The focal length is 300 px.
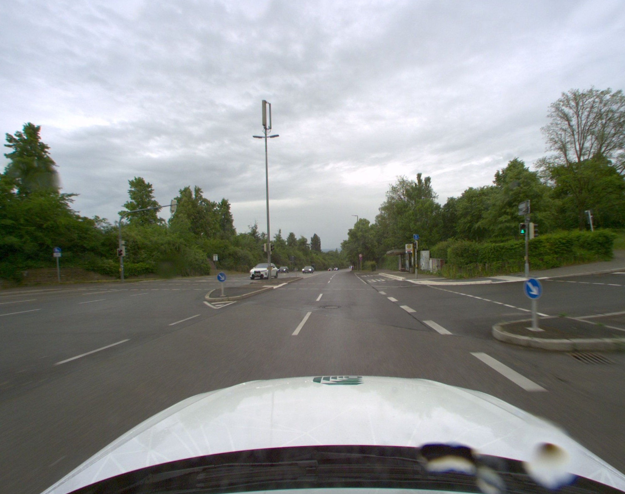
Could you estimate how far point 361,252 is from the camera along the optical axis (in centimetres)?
5658

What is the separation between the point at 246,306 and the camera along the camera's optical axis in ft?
37.1

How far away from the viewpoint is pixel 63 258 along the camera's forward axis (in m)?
26.5

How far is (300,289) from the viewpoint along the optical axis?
17.9 metres

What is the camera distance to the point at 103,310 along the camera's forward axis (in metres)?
11.1

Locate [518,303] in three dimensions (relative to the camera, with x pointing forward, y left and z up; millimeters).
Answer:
(9019, -6527, -1754)

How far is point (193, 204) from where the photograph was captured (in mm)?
47629

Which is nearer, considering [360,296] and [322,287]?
[360,296]

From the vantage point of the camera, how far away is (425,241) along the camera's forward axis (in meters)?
31.4

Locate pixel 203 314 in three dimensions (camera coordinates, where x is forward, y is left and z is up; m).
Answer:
(9.42, 3.28, -2.06)

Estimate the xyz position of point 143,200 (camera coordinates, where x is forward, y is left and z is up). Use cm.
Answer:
(5435, 2851, 767)

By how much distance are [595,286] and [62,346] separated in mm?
16148

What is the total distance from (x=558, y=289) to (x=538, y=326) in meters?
7.20

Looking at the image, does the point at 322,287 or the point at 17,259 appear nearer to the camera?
the point at 322,287

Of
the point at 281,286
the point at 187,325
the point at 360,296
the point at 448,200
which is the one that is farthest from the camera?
the point at 448,200

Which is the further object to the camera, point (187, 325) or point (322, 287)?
point (322, 287)

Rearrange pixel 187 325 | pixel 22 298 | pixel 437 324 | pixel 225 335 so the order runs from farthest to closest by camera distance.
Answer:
pixel 22 298
pixel 187 325
pixel 437 324
pixel 225 335

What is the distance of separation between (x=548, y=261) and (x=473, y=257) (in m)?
4.15

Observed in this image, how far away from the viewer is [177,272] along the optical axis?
35553 millimetres

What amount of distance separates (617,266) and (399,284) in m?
11.4

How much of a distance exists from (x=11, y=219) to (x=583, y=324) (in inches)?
1356

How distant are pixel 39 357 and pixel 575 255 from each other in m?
23.2

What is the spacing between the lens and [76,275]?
27057 mm
